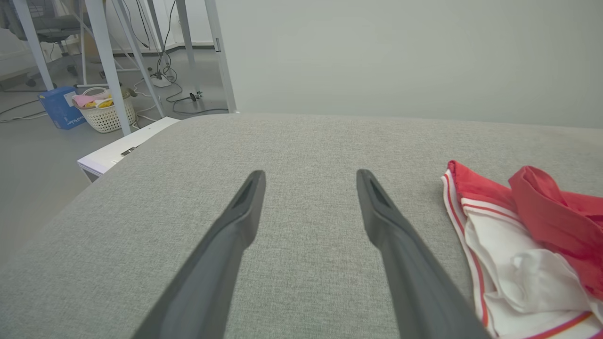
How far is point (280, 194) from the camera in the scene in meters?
0.258

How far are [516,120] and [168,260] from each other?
2.666 ft

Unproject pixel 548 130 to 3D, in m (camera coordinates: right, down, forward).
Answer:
(0.431, -0.055, 0.384)

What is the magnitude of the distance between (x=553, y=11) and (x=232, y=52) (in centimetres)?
74.4

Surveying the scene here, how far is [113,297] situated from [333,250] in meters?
0.186

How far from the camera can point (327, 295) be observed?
0.176 meters

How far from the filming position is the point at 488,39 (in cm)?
49.9

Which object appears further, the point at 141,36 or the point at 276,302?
the point at 141,36

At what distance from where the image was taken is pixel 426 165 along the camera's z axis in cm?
29.0

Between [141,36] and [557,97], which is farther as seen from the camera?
[141,36]

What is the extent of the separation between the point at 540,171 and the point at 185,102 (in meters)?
1.717

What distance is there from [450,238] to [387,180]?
8.6 cm

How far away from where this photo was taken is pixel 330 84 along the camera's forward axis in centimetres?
63.3

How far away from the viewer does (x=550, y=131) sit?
1.247 feet

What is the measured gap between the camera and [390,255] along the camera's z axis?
0.073 m

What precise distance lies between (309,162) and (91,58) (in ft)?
9.223

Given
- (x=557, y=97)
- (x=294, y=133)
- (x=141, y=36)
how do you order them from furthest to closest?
(x=141, y=36) > (x=557, y=97) > (x=294, y=133)

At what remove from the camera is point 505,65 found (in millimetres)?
521

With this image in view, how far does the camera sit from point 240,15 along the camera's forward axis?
1.882ft

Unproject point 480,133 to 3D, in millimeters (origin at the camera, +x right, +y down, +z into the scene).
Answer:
(286, -44, 362)

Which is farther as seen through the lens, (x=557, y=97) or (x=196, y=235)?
(x=557, y=97)

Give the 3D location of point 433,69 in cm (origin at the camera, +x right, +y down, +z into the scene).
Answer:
(32.4, -22.6, 56.0)

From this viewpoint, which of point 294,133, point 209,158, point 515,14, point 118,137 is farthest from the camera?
point 118,137
